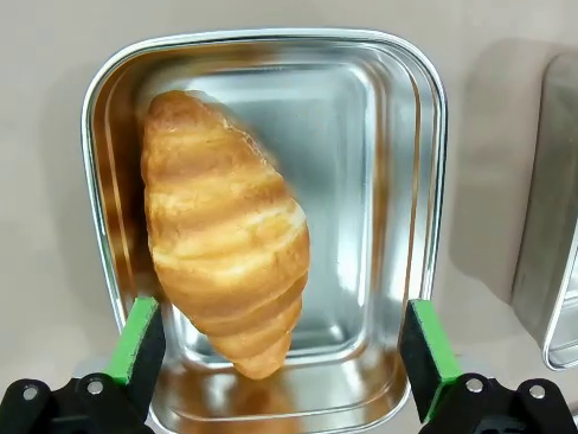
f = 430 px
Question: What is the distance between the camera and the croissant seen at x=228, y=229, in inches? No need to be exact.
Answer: Estimated at 6 in.

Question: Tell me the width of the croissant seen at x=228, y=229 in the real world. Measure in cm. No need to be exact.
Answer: It's about 7 cm across.

